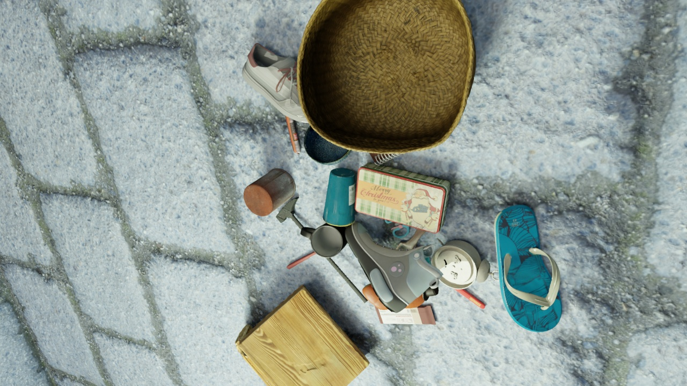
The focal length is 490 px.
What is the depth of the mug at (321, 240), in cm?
119.9
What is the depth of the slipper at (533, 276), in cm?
99.9
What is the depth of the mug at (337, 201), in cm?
115.5
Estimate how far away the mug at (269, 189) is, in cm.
124.2
